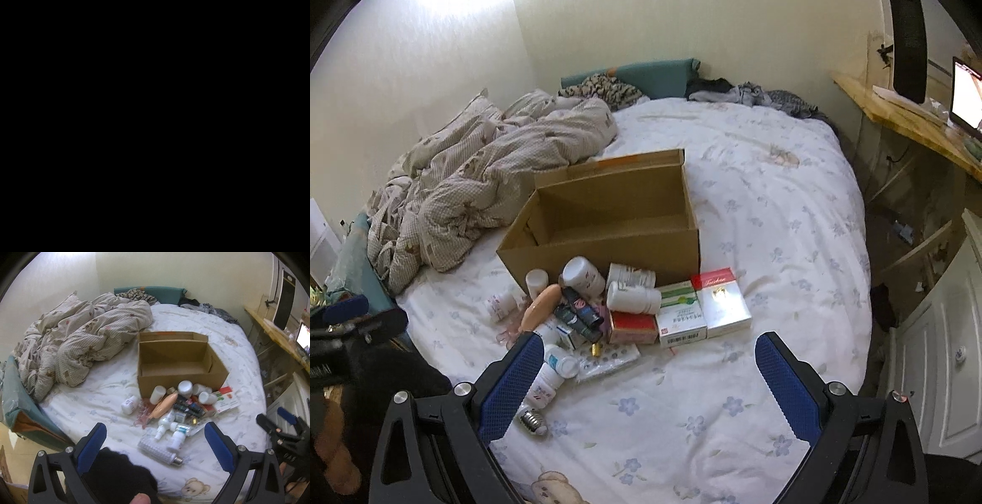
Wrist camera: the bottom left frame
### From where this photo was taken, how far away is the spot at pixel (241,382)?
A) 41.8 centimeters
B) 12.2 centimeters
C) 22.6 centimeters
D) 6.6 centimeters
A

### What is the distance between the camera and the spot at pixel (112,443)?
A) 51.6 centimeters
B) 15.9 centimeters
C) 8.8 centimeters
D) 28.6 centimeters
D

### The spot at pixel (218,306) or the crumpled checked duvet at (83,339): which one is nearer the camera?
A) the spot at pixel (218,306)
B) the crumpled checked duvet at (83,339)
B

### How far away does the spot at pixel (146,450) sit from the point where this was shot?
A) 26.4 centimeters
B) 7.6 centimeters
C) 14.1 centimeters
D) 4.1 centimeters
A

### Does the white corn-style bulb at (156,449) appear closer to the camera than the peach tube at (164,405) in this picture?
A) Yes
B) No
A

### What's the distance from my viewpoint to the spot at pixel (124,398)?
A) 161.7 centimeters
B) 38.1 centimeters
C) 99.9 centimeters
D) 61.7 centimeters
B

